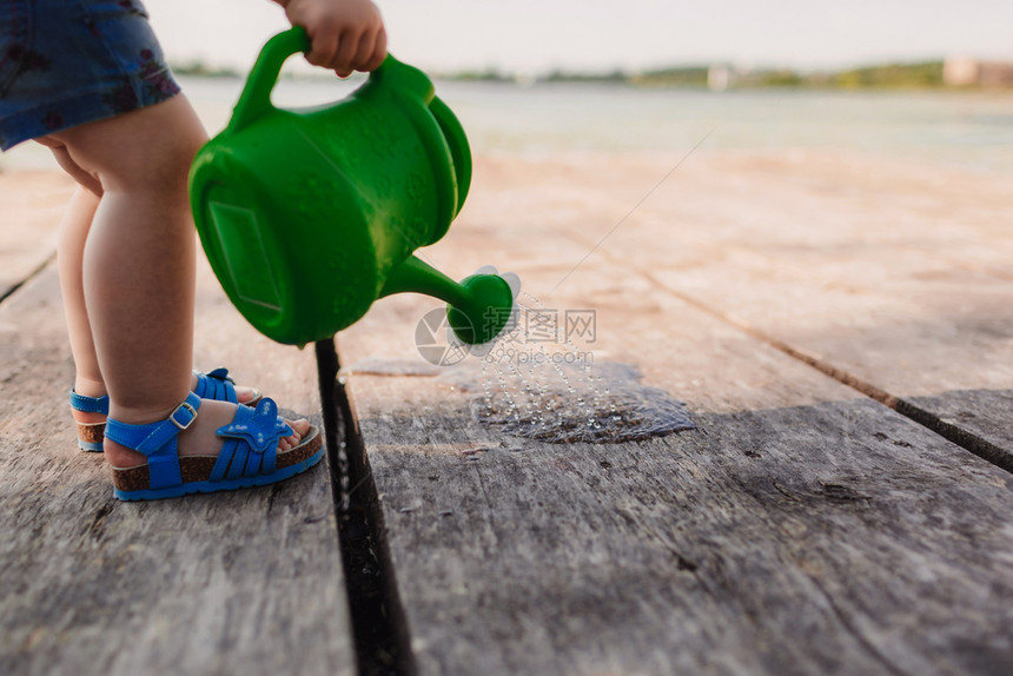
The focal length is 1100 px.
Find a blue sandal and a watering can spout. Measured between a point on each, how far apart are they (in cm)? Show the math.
Blue sandal: at (210, 470), depth ≈ 79.6 cm
Watering can spout: at (462, 297), depth ≈ 85.0 cm
Offset in the image plane ≈ 22.1 cm
Depth offset = 85.0 - 79.6 = 5.4 cm
Distance = √(offset in the image plane² + depth offset²) = √(22.1² + 5.4²) = 22.8 cm
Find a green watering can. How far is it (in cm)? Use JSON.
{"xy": [338, 205], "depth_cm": 69.7}
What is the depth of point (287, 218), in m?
0.68
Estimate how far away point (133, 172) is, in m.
0.76
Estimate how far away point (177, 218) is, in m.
0.78
